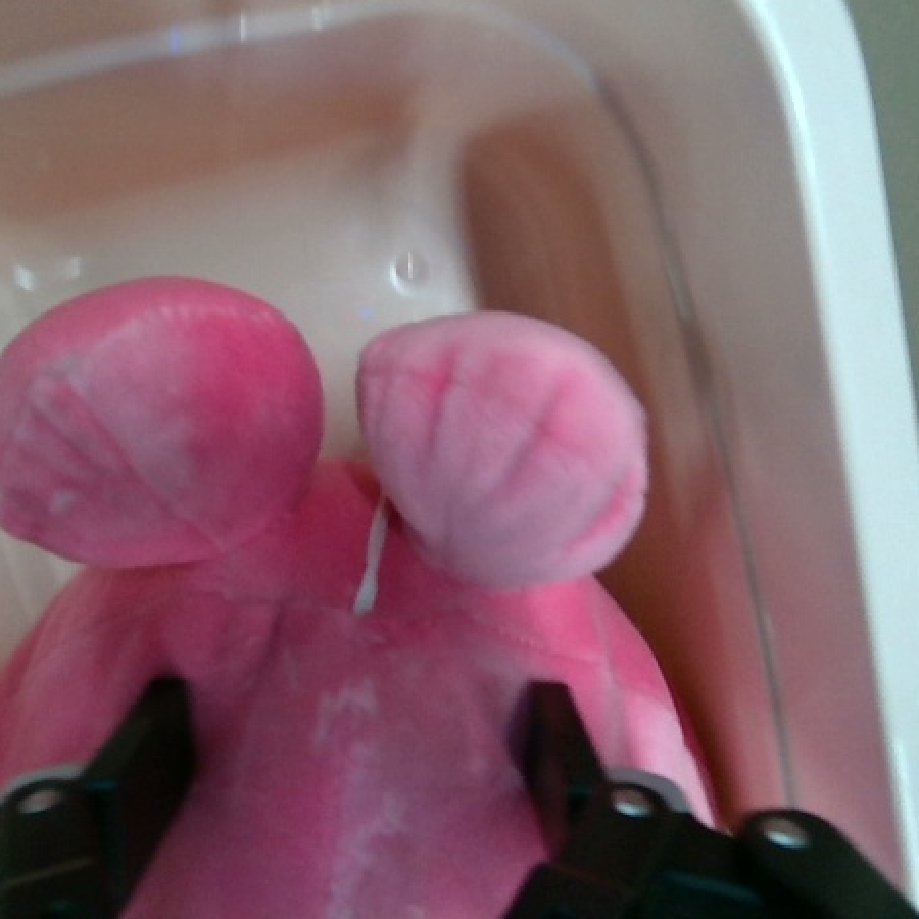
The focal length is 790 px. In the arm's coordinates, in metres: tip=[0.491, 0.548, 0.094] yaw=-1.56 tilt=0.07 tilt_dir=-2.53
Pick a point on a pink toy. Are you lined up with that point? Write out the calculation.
Pink toy: at (356, 634)
Going straight down, the gripper lands at: (365, 719)
Offset right in the picture ≈ -0.001 m
Offset up in the picture ≈ 0.021 m
Picture right, in the arm's axes = (cos(yaw), sin(yaw)) = (cos(-1.56), sin(-1.56)) = (0.011, -1.000)
Picture up, in the arm's axes = (-sin(yaw), cos(yaw)) = (1.000, 0.011)
Move = offset right × picture right + offset up × picture up = -0.001 × (0.011, -1.000) + 0.021 × (1.000, 0.011) = (0.021, 0.001) m
New position = tip + move = (0.491, 0.548) + (0.021, 0.001) = (0.512, 0.549) m
Distance to move = √(0.021² + 0.001²) = 0.021 m
Lined up (within 0.02 m)? 0.021 ≥ 0.02, so no
